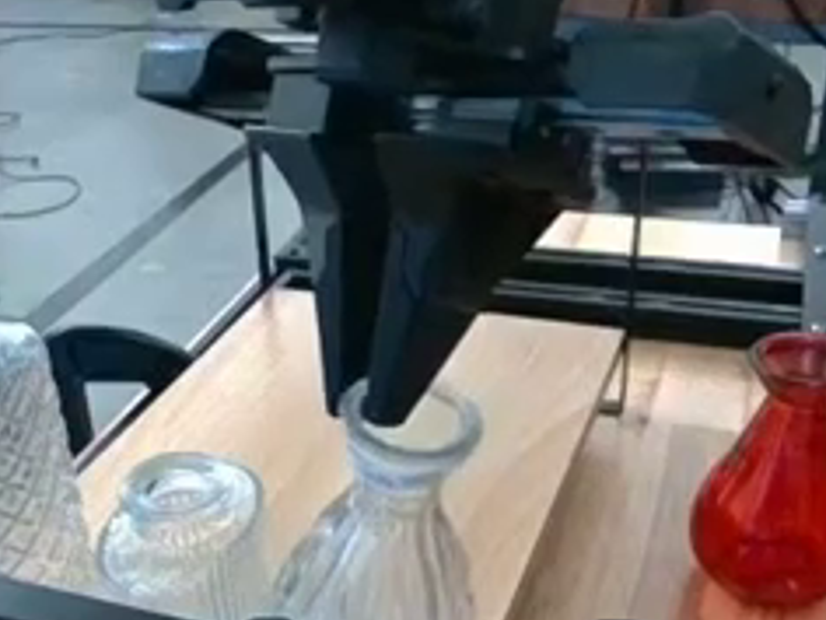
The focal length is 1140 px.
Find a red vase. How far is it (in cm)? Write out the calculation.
Pixel: (778, 520)
Endpoints: (777, 604), (782, 334)
Apparent size = sqrt((782 - 777)^2 + (604 - 334)^2) = 270 px
Actual size: about 10.6 cm
Depth = focal length * actual size / apparent size = 1140 * 10.6 / 270 = 44.8 cm
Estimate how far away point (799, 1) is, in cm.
150.5
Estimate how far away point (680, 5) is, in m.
1.522
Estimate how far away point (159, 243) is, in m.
3.099
